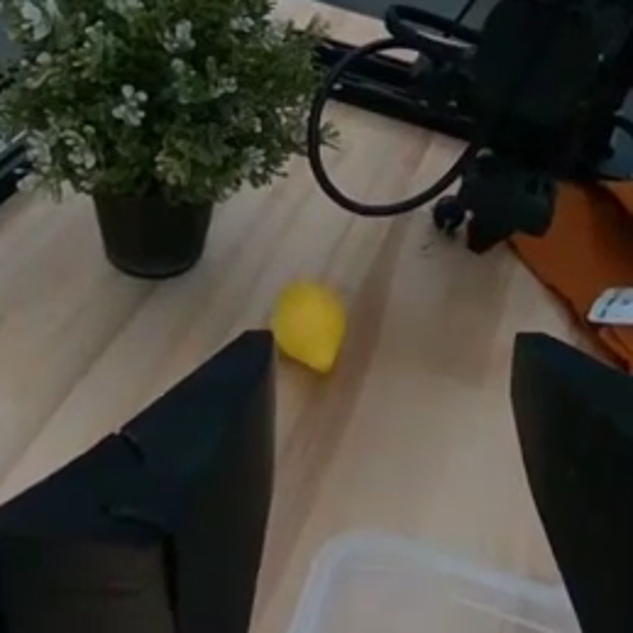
To carry the potted plant near (x=150, y=96) over to the yellow lemon near (x=306, y=318), should the arm head toward the right side of the frame?
a) yes
b) no
a
If I nudge the potted plant near (x=150, y=96) closer to the yellow lemon near (x=306, y=318), which way does it travel in the photo, left or right?
a) left
b) right
b
